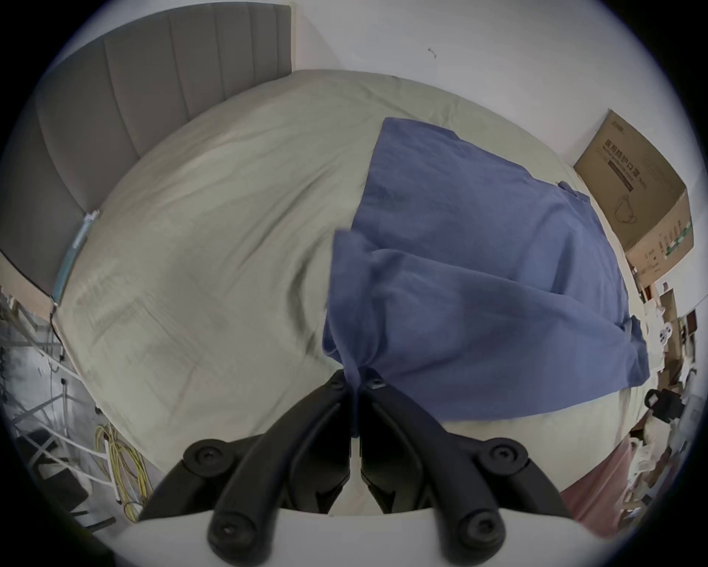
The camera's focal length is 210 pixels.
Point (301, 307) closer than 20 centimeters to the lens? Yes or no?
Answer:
yes
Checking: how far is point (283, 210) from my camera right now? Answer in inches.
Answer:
about 6.3 inches
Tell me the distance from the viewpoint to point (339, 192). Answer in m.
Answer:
about 0.176 meters
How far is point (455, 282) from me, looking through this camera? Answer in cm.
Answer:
about 13.9 centimeters
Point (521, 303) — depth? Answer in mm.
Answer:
about 142 millimeters
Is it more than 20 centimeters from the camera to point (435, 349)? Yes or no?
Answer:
no
